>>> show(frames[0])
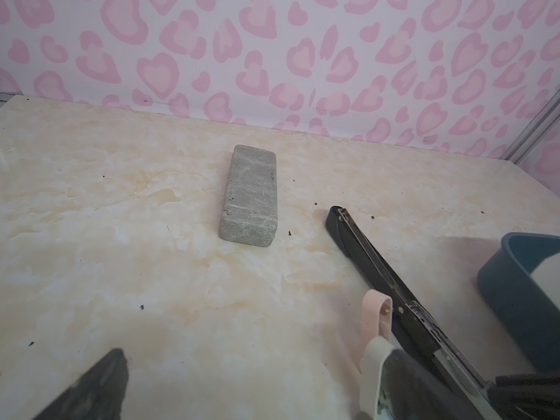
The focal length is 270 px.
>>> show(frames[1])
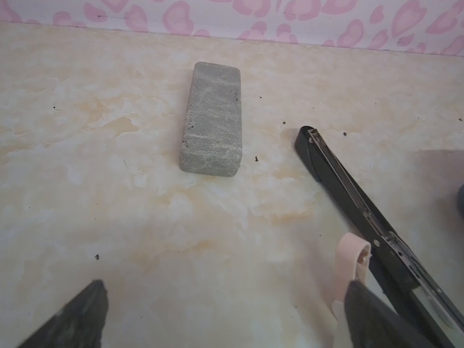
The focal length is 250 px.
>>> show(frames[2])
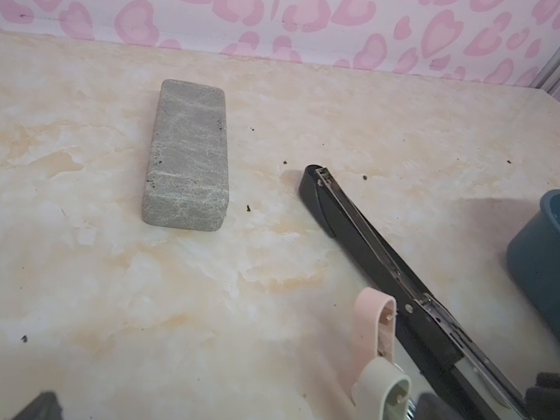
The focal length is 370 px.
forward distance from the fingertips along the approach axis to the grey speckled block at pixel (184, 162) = 22.1cm.
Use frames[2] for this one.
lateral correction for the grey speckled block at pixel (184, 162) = Left.
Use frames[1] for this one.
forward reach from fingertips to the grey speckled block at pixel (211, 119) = 21.0cm.
